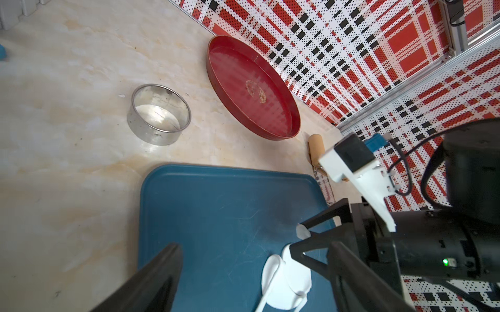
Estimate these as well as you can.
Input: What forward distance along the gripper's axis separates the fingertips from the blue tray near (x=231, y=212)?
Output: 12.4 centimetres or so.
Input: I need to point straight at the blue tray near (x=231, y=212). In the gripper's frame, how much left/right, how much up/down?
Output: Move the gripper 2.9 centimetres to the left and 9.3 centimetres down.
